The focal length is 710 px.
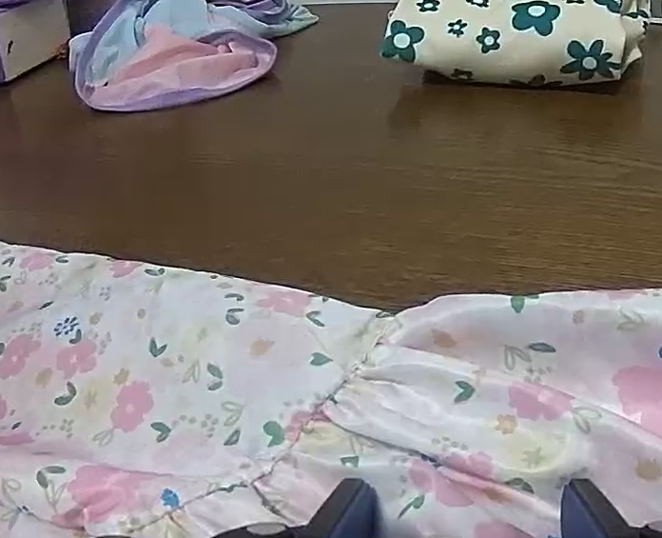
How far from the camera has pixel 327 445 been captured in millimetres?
149

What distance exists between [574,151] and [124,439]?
0.811ft

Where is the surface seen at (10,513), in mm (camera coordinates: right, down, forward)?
(-89, 63, 171)

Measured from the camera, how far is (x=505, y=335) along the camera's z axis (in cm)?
15.6

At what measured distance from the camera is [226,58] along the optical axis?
0.486m

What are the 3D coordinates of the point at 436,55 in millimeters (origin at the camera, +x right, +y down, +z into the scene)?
(59, -127, 408)

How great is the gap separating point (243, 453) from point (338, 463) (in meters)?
0.030

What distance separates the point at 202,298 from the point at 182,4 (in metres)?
0.429

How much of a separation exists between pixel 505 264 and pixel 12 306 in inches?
7.19

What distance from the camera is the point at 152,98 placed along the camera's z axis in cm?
46.2

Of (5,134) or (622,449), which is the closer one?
(622,449)

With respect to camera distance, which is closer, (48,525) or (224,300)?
(48,525)

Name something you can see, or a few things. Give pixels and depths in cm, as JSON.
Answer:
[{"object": "pink floral dress", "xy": [165, 380], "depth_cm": 20.2}]

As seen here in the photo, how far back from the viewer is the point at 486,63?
0.400 m

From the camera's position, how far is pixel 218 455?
0.547 feet

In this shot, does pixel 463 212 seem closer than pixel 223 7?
Yes

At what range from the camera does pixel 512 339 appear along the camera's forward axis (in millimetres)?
154

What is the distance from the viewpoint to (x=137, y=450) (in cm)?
18.4
